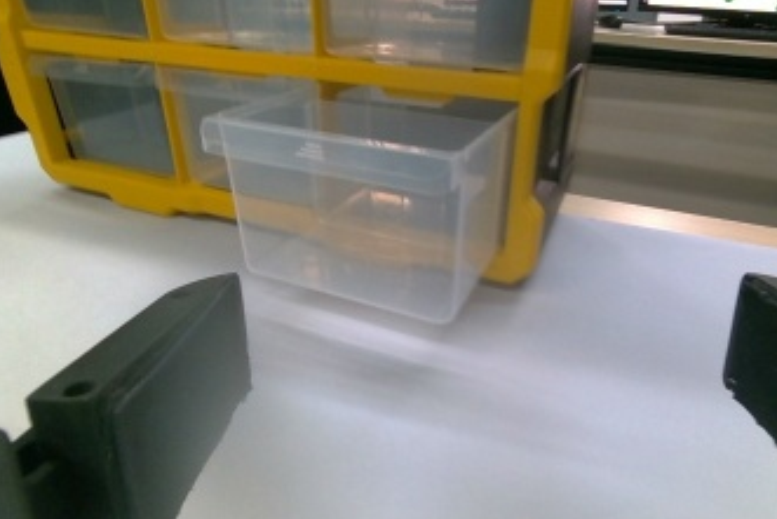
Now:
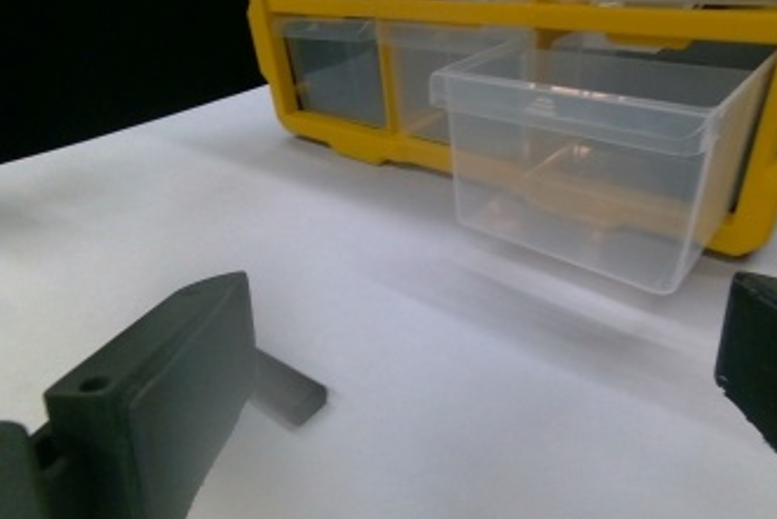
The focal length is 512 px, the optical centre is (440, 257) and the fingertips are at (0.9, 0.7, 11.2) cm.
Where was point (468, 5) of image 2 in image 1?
[251, 56]
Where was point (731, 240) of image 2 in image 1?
[504, 270]
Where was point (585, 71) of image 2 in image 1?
[373, 122]
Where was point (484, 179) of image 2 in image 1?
[275, 225]
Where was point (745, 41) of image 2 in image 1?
[493, 98]
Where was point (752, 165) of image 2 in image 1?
[512, 204]
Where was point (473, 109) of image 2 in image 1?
[250, 155]
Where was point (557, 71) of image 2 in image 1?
[344, 121]
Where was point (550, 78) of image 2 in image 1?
[335, 128]
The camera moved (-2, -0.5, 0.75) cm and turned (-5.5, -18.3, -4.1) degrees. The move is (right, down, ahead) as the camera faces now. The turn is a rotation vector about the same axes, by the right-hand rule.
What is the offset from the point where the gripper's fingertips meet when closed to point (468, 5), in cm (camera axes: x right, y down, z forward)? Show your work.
Match in image 1: (251, 56)
Lens distortion: small
With the camera's turn undone = (251, 56) rotated by (5.5, 18.3, 4.1) degrees = (434, 3)
Shift in x = 434 - 468 = -34 px
Pixels from centre = 434 - 440 = -6 px
Depth = (focal length * move right - pixels from centre * move ahead) / shift = (512 * (-2) - (-6) * 0.75) / (-34) = (-1024 - (-4.5)) / (-34) = -1019.5 / (-34) = 30.0 cm
Right of the camera = (x - centre x) * depth / focal length = (468 - 440) * 30.0 / 512 = 1.6 cm
Down from the camera = (y - centre y) * depth / focal length = (5 - 257) * 30.0 / 512 = -14.8 cm
From the fingertips = (right, down, depth) - fingertips = (1.6, -14.8, 30.0) - (0.9, 0.7, 11.2) = (0.7, -15.5, 18.8) cm
Between the fingers? no
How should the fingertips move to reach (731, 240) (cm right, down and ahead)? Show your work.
Match in image 1: (504, 270)
Lens distortion: small
With the camera's turn undone = (504, 270) rotated by (5.5, 18.3, 4.1) degrees = (684, 231)
Shift in x = 684 - 731 = -47 px
Pixels from centre = 684 - 440 = 244 px
Depth = (focal length * move right - pixels from centre * move ahead) / shift = (512 * (-2) - 244 * 0.75) / (-47) = (-1024 - 183) / (-47) = -1207 / (-47) = 25.7 cm
Right of the camera = (x - centre x) * depth / focal length = (731 - 440) * 25.7 / 512 = 14.6 cm
Down from the camera = (y - centre y) * depth / focal length = (240 - 257) * 25.7 / 512 = -0.9 cm
From the fingertips = (right, down, depth) - fingertips = (14.6, -0.9, 25.7) - (0.9, 0.7, 11.2) = (13.7, -1.6, 14.5) cm
Between the fingers? no
